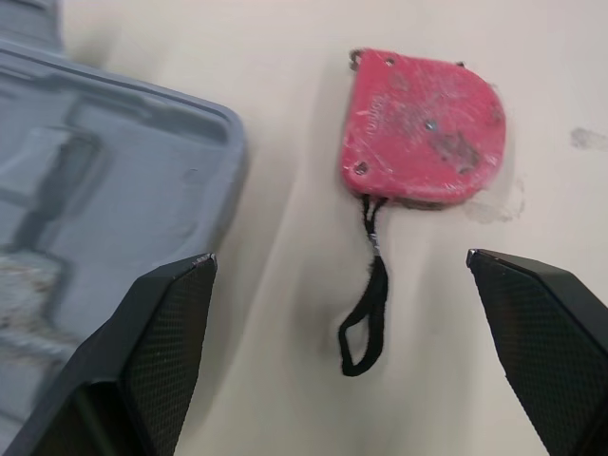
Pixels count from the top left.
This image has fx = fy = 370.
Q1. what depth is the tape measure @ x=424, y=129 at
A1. The tape measure @ x=424, y=129 lies at roughly 13.7 cm from the camera.

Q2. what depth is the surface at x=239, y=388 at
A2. The surface at x=239, y=388 lies at roughly 12.5 cm from the camera.

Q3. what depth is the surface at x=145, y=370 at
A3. The surface at x=145, y=370 lies at roughly 6.1 cm from the camera.

